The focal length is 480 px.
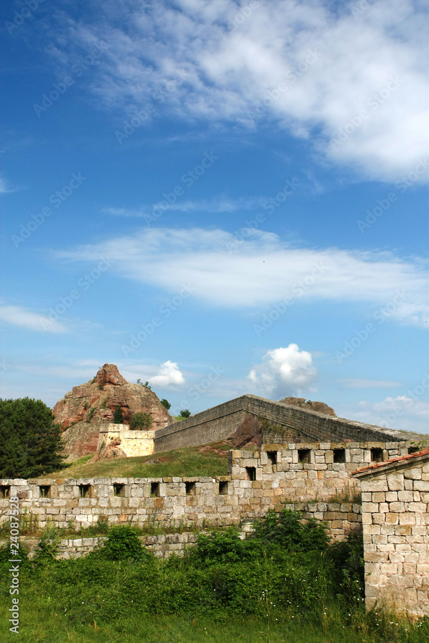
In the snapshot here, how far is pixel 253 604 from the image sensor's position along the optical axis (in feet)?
27.2

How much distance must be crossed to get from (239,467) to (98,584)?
3.95m

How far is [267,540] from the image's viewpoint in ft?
33.6

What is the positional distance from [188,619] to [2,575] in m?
3.78

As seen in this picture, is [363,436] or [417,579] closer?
[417,579]

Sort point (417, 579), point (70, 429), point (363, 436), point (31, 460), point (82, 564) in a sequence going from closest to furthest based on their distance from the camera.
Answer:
point (417, 579), point (82, 564), point (363, 436), point (31, 460), point (70, 429)

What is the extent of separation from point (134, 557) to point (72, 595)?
156cm

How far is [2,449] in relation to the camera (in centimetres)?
2955

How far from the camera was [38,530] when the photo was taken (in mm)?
10539

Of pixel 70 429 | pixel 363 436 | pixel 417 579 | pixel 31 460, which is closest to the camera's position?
pixel 417 579

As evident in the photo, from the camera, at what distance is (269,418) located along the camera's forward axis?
73.5 feet

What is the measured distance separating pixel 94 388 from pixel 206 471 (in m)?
40.0

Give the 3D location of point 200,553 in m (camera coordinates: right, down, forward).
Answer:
(-0.30, 4.86, 9.99)

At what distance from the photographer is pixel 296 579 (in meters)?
8.55

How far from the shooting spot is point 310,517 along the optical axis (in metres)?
10.7

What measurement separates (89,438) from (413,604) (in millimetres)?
45895

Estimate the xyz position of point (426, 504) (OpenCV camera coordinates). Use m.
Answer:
(3.50, 3.02, 7.86)

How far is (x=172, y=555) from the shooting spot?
10031 millimetres

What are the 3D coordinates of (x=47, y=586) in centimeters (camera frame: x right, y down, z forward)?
(-316, 501, 899)

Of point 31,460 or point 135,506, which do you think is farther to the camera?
point 31,460

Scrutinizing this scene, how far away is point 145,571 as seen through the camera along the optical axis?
9281mm

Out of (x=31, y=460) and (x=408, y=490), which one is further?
(x=31, y=460)

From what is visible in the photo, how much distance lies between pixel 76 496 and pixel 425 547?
7.28 metres
